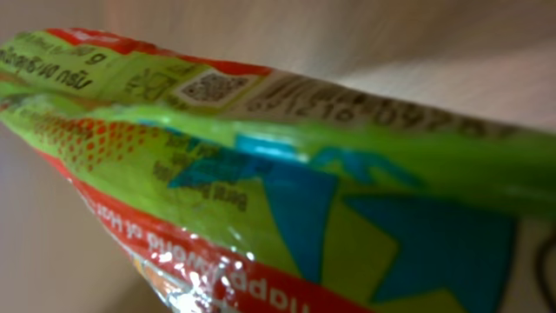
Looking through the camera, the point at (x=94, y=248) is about 57.5 centimeters away.
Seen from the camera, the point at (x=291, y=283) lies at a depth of 6.1 centimeters.
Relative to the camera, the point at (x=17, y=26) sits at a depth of 24.0 centimeters.
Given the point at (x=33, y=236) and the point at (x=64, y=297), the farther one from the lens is the point at (x=64, y=297).
